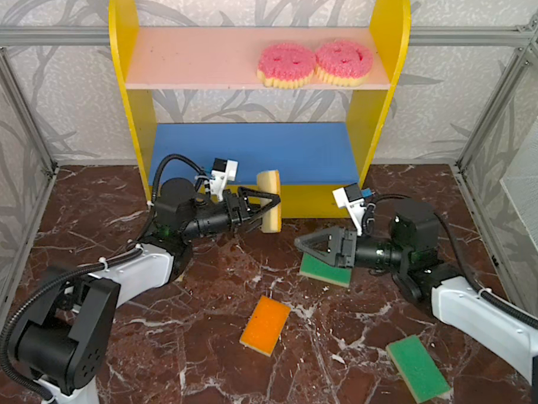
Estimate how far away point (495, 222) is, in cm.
115.7
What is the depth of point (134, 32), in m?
0.928
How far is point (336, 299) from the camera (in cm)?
97.2
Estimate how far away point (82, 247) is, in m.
1.061
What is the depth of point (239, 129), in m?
1.146
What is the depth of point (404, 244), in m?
0.686
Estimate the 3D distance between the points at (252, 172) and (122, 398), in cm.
50.1
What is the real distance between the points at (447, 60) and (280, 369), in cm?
80.9
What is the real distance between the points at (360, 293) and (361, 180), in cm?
25.9
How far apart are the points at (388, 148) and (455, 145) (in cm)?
18.5
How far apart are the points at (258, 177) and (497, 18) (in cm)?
64.7
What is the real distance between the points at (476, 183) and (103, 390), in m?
1.102
